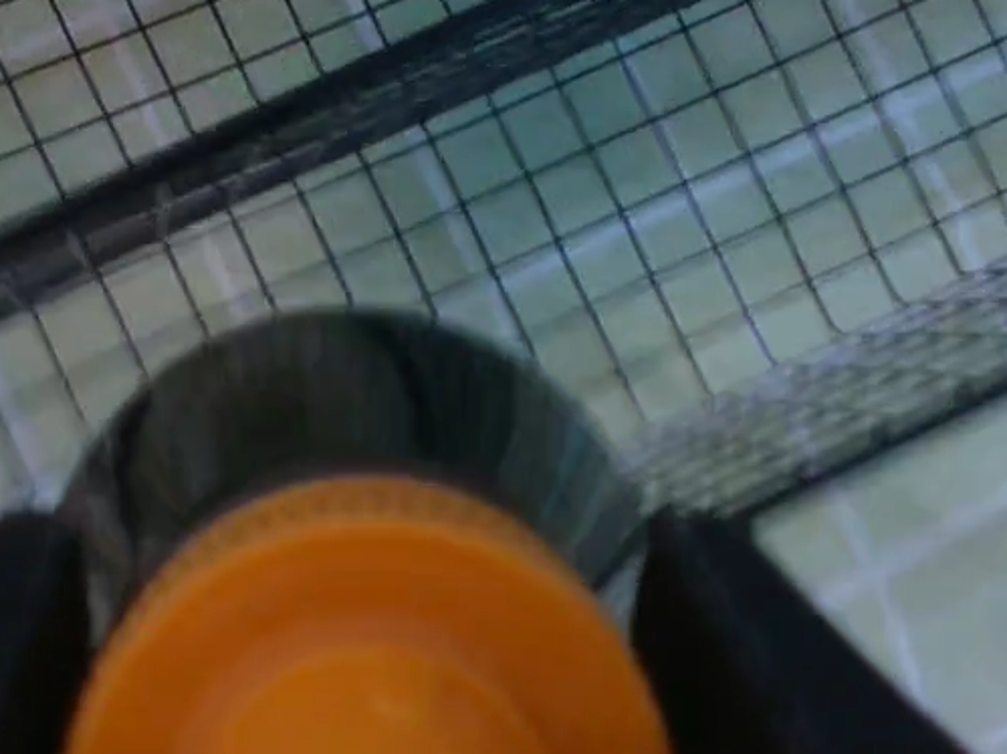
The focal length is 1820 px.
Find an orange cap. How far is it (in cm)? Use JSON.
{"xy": [370, 726], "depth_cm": 8.4}
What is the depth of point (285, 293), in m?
0.36
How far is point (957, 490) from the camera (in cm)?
36.6
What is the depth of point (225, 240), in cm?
35.7
